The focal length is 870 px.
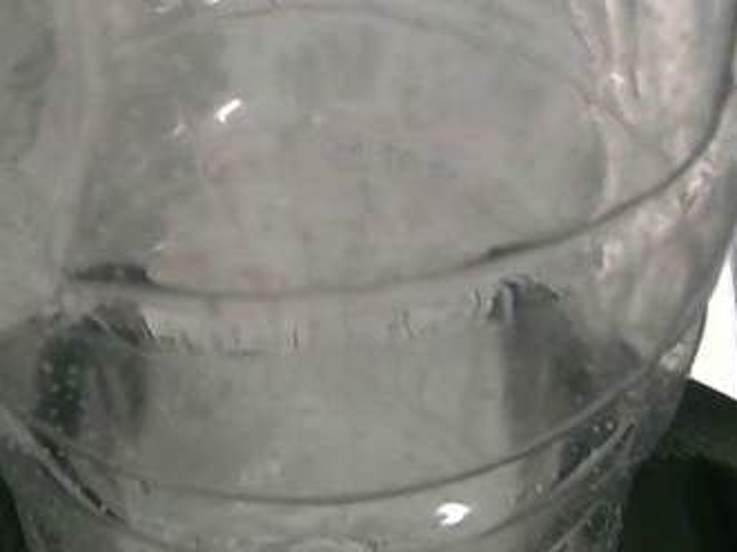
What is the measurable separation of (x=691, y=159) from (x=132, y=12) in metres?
0.22

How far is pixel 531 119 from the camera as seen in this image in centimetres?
31.9

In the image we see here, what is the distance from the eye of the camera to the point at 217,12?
32.3 cm

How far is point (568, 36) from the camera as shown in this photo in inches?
12.43

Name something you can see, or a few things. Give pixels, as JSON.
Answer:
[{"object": "clear bottle", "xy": [321, 203]}]

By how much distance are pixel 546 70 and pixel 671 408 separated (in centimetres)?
24.6

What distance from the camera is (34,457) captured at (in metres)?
0.09

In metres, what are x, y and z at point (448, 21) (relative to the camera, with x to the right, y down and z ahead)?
(0.030, -0.094, 0.316)

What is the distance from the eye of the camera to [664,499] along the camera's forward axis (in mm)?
76

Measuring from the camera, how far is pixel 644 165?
32.2cm

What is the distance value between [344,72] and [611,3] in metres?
0.10

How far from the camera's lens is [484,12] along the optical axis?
1.034 feet

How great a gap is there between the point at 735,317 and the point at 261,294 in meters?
0.18

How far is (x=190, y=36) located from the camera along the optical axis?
0.32 metres

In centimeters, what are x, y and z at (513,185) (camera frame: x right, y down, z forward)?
(5.2, -3.3, 32.0)
